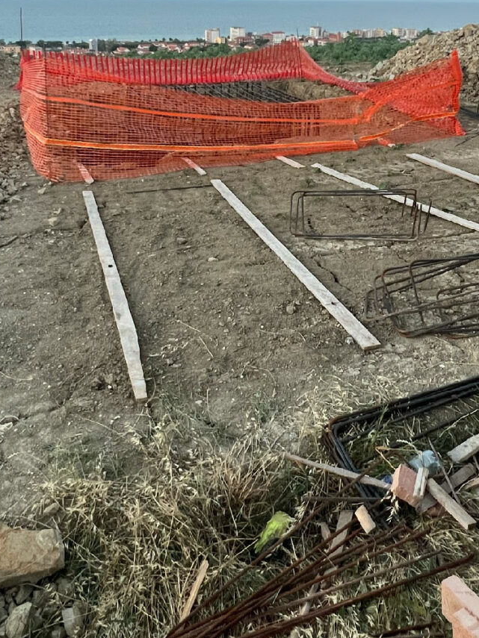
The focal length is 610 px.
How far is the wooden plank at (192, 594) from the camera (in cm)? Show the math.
Edge pixels: (207, 560), (181, 622)
Physical span ≈ 29.6 cm
Apparent span = sqrt((207 - 181)^2 + (622 - 560)^2) = 67 px
Distance = focal length * physical span / apparent span = 610 * 29.6 / 67 = 269.5 cm
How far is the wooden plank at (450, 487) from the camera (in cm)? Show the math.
Edge pixels: (468, 463), (425, 513)
Physical span ≈ 33.2 cm
Apparent span = sqrt((468 - 425)^2 + (513 - 463)^2) = 66 px
Distance = focal length * physical span / apparent span = 610 * 33.2 / 66 = 306.8 cm
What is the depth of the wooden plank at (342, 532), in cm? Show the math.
Edge pixels: (348, 510), (335, 554)
Physical span ≈ 21.9 cm
Apparent span = sqrt((348 - 335)^2 + (554 - 510)^2) = 46 px
Distance = focal length * physical span / apparent span = 610 * 21.9 / 46 = 290.4 cm
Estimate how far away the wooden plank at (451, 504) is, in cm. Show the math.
Edge pixels: (426, 482), (472, 527)
Physical span ≈ 30.4 cm
Apparent span = sqrt((472 - 426)^2 + (527 - 482)^2) = 64 px
Distance = focal length * physical span / apparent span = 610 * 30.4 / 64 = 289.8 cm
